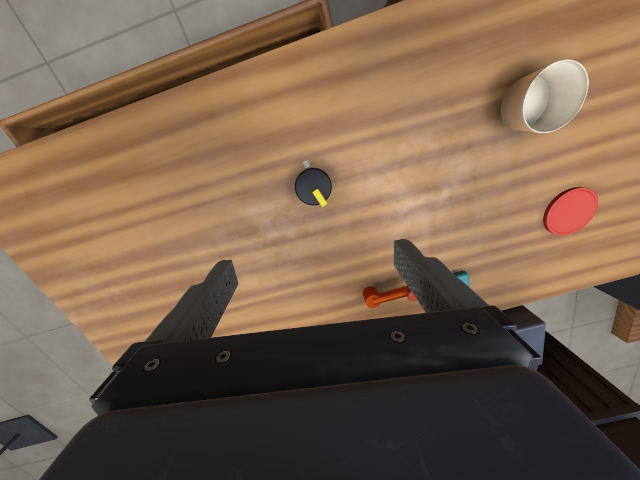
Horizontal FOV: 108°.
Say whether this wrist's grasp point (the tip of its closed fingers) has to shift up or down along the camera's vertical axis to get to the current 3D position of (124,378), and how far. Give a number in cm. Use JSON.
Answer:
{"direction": "down", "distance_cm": 2.3}

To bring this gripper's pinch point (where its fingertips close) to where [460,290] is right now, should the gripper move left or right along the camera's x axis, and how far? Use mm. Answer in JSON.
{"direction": "right", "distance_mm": 65}

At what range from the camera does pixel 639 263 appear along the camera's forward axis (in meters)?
0.557

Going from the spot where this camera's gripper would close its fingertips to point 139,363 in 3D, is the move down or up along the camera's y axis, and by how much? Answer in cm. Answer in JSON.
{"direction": "down", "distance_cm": 2.1}

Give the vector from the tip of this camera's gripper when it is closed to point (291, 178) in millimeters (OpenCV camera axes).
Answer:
(-51, -134, 285)

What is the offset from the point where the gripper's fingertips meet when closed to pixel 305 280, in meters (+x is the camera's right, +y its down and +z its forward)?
(-0.029, 0.078, 0.374)

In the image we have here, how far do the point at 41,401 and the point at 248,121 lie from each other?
9.282 ft

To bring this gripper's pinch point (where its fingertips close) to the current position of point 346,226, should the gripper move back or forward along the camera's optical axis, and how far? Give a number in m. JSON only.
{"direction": "forward", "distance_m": 0.327}

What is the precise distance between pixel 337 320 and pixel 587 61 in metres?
0.675

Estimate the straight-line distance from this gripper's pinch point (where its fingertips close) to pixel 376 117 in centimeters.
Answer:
35.7

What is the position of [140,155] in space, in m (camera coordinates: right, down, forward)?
(-0.324, -0.153, 0.421)

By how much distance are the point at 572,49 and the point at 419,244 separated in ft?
1.317

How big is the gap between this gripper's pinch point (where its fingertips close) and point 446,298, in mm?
87

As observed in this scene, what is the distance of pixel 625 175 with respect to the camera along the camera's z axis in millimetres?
472

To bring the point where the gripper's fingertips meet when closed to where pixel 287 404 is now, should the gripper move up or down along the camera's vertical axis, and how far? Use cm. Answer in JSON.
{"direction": "down", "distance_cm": 2.1}

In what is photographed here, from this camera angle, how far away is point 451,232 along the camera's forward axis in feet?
1.658

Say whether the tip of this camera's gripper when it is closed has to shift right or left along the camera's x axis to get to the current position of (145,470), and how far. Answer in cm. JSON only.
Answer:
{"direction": "left", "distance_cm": 2.9}

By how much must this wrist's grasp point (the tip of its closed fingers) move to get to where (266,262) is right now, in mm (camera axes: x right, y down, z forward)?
(-114, 34, 352)

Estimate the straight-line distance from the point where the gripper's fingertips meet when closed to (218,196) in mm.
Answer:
365

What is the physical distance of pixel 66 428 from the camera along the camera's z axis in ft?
6.297
